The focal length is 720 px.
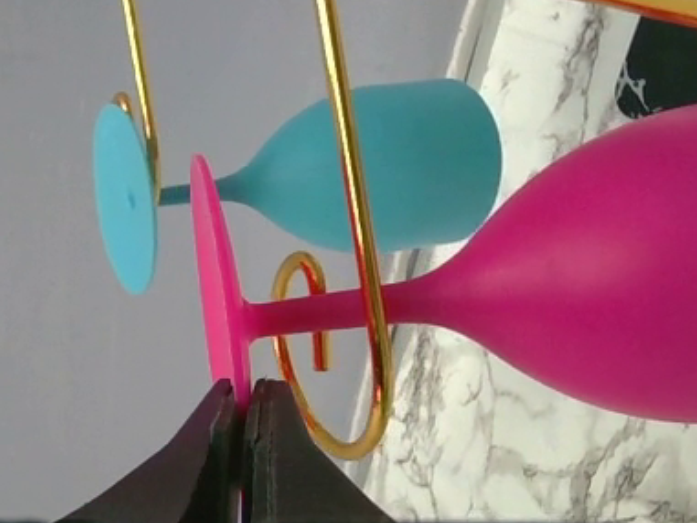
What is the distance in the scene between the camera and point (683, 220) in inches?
5.85

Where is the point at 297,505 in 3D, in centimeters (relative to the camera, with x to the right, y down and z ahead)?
(-0.6, 2.8, 8.1)

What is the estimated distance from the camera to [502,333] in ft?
0.524

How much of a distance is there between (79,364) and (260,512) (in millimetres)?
475

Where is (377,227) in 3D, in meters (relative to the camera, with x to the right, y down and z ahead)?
(0.012, -0.015, 0.327)

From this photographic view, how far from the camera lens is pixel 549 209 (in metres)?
0.159

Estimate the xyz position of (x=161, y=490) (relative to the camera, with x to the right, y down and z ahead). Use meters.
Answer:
(-0.023, 0.028, 0.085)

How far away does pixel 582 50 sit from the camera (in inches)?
17.58

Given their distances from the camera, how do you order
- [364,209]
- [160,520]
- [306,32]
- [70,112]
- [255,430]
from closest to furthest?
[160,520] < [255,430] < [364,209] < [70,112] < [306,32]

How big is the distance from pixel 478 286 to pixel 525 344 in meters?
0.017

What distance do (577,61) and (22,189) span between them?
1.141ft

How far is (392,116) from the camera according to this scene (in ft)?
1.038

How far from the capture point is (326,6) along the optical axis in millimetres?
152

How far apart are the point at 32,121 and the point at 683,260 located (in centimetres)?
38.3

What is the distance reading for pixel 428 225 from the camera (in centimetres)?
33.9

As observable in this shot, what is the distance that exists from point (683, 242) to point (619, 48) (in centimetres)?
31.3

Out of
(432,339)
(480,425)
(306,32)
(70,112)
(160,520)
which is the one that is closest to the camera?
(160,520)

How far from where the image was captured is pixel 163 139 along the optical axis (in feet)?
1.535

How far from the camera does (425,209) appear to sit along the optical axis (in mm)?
328

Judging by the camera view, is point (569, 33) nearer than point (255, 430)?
No

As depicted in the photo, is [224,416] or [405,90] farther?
[405,90]

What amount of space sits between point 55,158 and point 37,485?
0.897 ft
